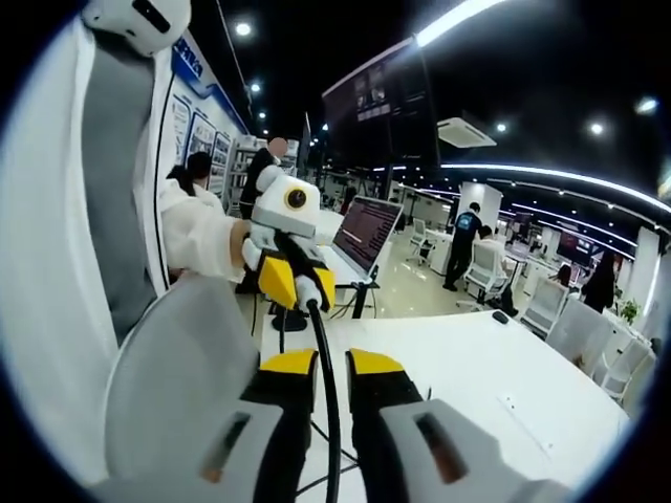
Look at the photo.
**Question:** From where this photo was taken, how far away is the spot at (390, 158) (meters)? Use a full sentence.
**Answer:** From where the picture was taken, the spot at (390, 158) is about 0.598 meters away.

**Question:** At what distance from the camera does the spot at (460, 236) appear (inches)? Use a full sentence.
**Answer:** From the viewpoint of this photo, the spot at (460, 236) is 126.6 inches away.

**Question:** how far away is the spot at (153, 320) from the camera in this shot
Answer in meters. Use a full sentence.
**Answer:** The distance between the lens and the spot at (153, 320) is 0.193 meters.

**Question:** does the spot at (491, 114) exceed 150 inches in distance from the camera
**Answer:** No

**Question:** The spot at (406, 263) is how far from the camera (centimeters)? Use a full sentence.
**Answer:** The distance from the camera to the spot at (406, 263) is 467.4 centimeters.

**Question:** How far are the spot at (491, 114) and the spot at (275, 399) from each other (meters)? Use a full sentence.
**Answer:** The distance separating the spot at (491, 114) and the spot at (275, 399) is roughly 3.744 meters.

